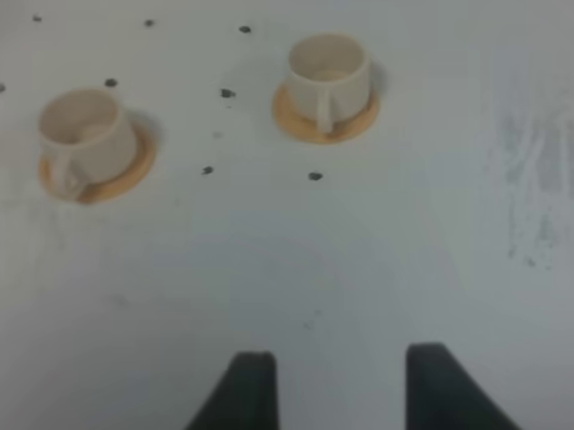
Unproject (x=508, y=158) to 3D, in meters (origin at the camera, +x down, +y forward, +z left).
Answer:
(-0.028, 0.374, -0.111)

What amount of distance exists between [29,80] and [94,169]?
0.356 feet

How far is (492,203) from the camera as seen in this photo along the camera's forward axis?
0.356m

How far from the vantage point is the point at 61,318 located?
0.334 meters

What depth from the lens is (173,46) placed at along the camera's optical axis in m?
0.455

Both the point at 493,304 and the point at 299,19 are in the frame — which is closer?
the point at 493,304

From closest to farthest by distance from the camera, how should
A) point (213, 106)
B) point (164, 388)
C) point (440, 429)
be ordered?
point (440, 429)
point (164, 388)
point (213, 106)

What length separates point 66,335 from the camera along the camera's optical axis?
0.328m

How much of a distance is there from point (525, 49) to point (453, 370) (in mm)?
361

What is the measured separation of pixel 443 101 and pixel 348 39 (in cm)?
6.3

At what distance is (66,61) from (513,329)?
0.984ft

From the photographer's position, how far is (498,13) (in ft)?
1.490

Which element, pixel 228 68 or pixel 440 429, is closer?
pixel 440 429

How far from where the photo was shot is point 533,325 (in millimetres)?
312

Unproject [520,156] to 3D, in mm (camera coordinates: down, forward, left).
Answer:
(-29, 374, -117)

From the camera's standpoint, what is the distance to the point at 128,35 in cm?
46.6

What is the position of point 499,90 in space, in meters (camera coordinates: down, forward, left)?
(-0.068, 0.408, -0.116)

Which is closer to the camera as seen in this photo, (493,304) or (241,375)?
(241,375)

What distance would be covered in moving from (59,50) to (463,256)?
27.6 centimetres

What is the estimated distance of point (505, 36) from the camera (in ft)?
1.437

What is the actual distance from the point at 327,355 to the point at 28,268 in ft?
0.480

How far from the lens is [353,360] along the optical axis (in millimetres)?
308

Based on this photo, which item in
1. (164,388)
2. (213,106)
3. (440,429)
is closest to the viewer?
(440,429)
